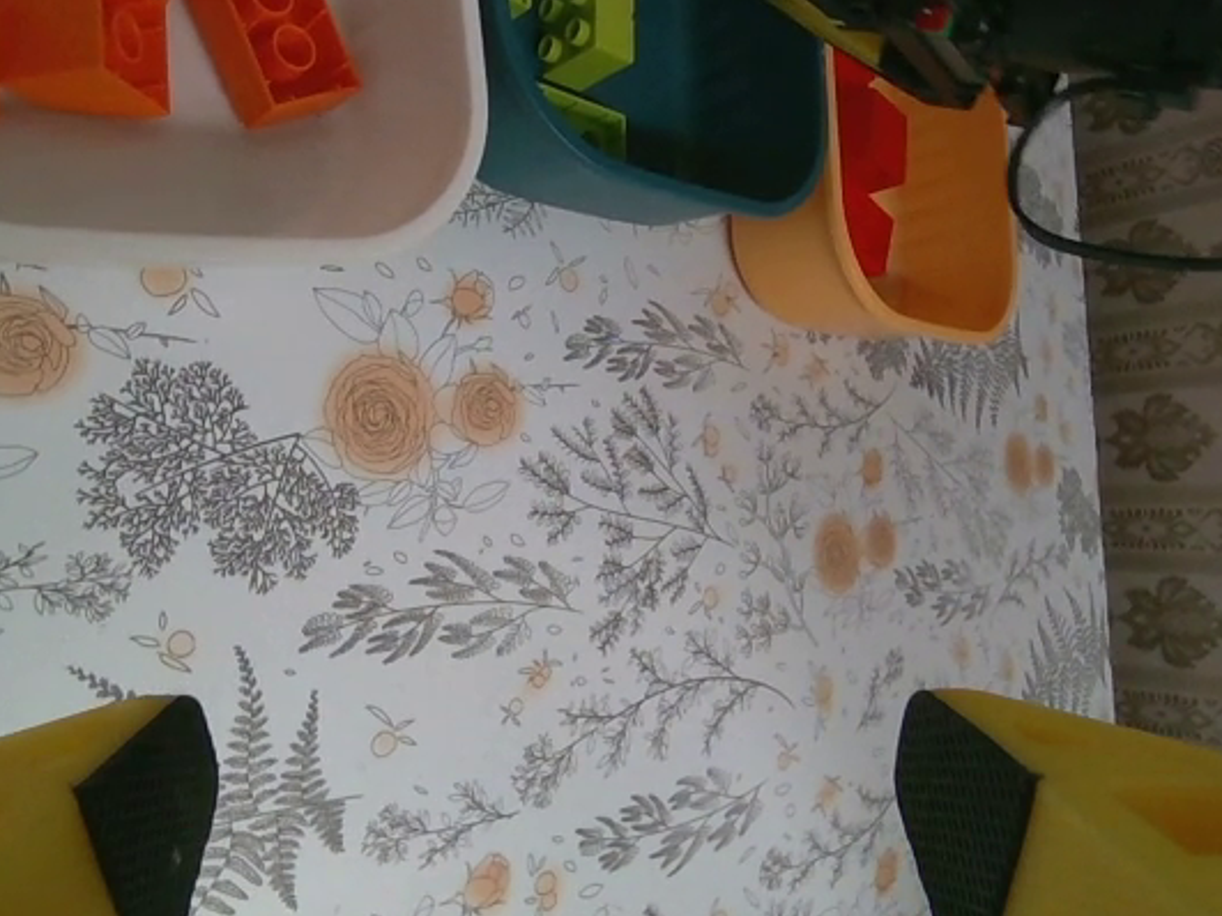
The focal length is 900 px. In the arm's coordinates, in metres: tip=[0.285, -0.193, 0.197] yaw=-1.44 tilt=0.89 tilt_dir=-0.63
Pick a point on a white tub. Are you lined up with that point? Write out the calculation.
White tub: at (438, 176)
Where the gripper would land, going straight down: (98, 623)
Gap right in the picture ≈ 0.063 m
Gap up in the picture ≈ 0.118 m
Picture right, in the arm's axes = (cos(yaw), sin(yaw)) = (cos(-1.44), sin(-1.44)) = (0.130, -0.991)
Picture up, in the arm's axes = (-sin(yaw), cos(yaw)) = (0.991, 0.130)
Move = gap right * picture right + gap up * picture up = 0.063 * (0.130, -0.991) + 0.118 * (0.991, 0.130) = (0.125, -0.047) m
Target = tip + move = (0.285, -0.193) + (0.125, -0.047) = (0.410, -0.240) m
Length of the move = sqrt(0.125^2 + (-0.047)^2) = 0.134 m
Lined up (within 0.02 m)? 0.134 >= 0.02, so no
